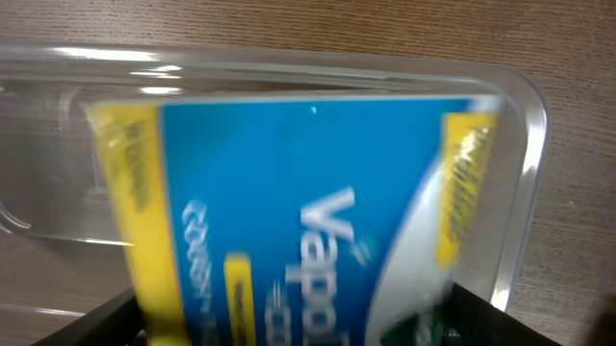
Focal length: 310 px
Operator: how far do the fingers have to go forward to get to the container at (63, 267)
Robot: 10.9 cm
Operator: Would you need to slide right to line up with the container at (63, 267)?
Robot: no
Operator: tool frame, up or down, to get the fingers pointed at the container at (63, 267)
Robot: down
